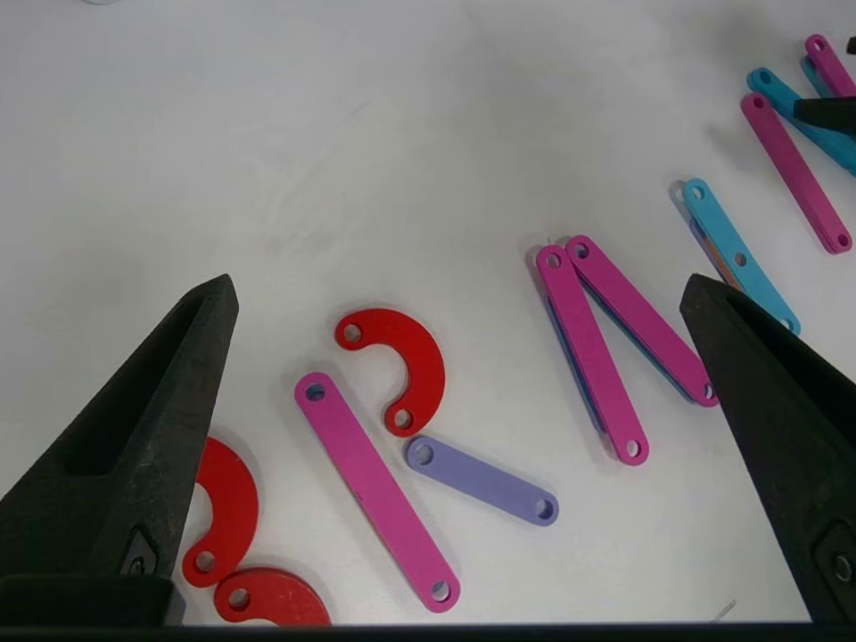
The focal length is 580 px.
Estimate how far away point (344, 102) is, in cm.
32.6
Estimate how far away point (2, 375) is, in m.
0.255
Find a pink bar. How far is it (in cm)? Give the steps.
Pixel: (361, 466)
Opposite edges: (304, 376), (450, 608)
Apparent size = sqrt((450 - 304)**2 + (608 - 376)**2) = 274 px
Physical size ~ 13.0 cm
Depth = focal length * physical size / apparent size = 580 * 13.0 / 274 = 27.5 cm
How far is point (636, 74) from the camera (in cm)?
38.4
